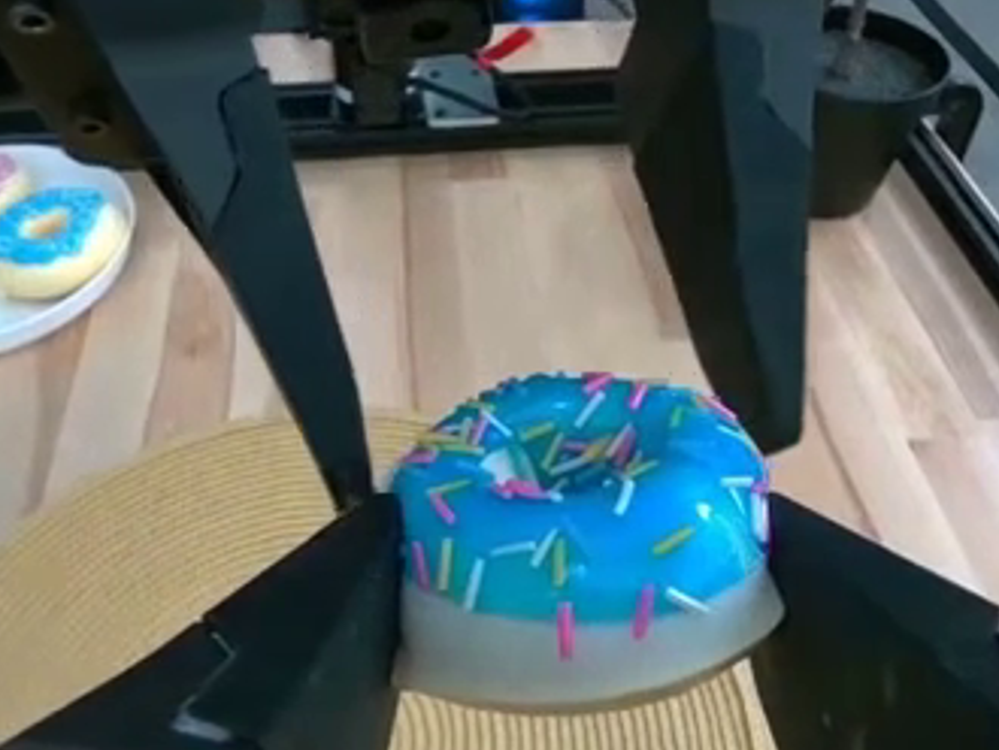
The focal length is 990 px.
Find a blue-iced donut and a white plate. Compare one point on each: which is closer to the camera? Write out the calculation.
Blue-iced donut: pixel (655, 551), depth ≈ 8.6 cm
White plate: pixel (1, 322), depth ≈ 55.3 cm
Comparison: 8.6 < 55.3
Answer: blue-iced donut
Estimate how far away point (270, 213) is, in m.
0.110
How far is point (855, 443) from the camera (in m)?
0.510
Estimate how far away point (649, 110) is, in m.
0.143
